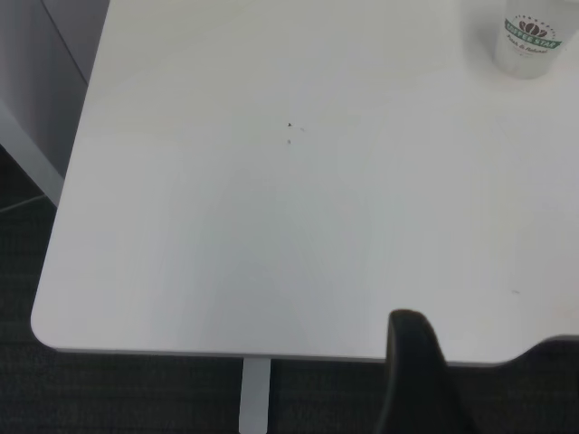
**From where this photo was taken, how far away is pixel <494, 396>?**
Approximately 138cm

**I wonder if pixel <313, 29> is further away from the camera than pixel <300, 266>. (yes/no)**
Yes

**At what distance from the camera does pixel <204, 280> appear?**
Approximately 49cm

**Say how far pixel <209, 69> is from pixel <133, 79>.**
Approximately 8cm

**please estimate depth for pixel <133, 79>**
Approximately 59cm

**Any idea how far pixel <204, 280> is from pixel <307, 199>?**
Approximately 12cm

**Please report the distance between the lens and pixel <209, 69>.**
Approximately 60cm

